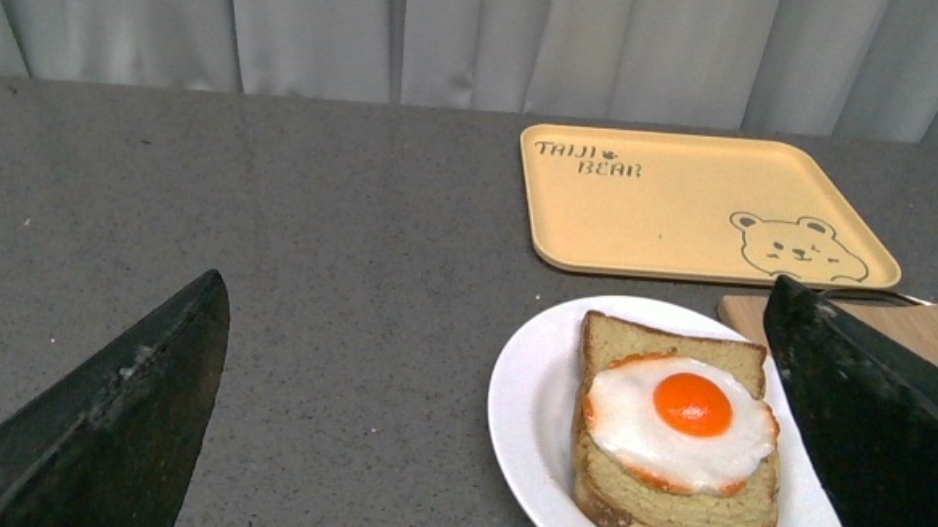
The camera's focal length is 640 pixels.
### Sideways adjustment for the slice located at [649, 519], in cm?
right by 9.3 centimetres

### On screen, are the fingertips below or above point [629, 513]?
above

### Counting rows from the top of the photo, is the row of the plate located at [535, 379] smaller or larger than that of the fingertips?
larger

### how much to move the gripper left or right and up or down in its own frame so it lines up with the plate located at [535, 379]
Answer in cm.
right by 5.4 centimetres and down by 24.1 centimetres

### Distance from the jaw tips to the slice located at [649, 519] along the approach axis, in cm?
10.1 centimetres

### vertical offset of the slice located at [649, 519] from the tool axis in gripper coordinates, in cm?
down by 22.5 centimetres

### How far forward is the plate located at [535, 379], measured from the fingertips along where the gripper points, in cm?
20.2 centimetres

